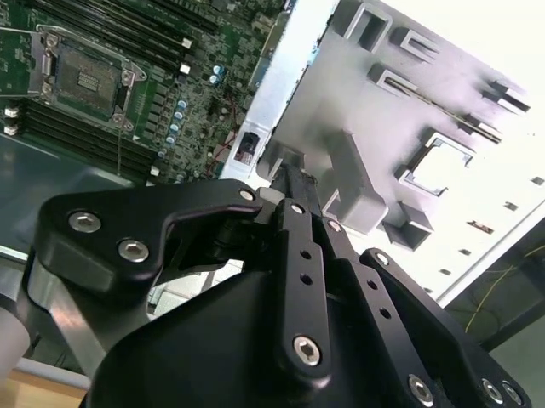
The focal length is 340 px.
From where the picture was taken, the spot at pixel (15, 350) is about 39.0 centimetres away.
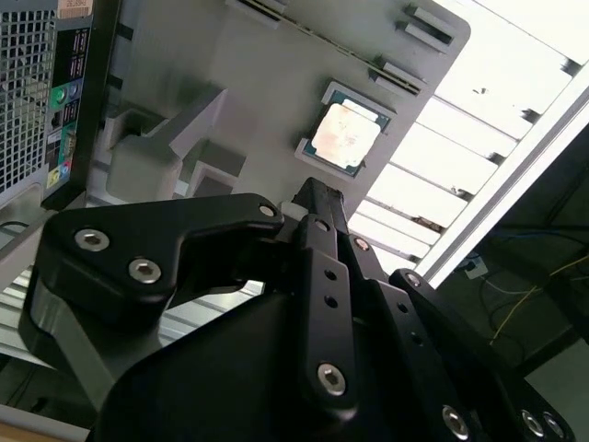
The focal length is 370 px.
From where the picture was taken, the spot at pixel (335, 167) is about 29.6 centimetres away.
